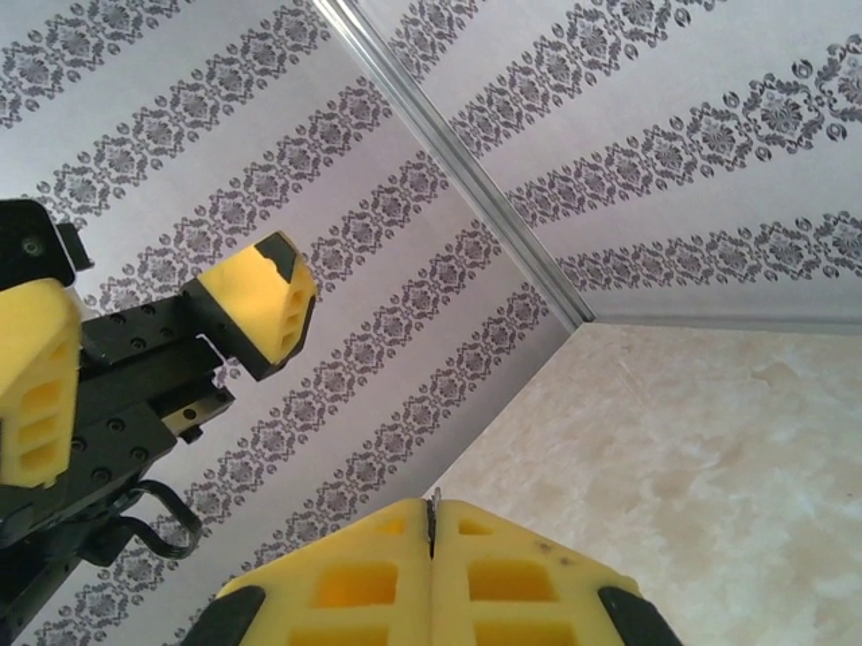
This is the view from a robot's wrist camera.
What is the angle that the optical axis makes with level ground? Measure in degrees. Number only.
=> 14
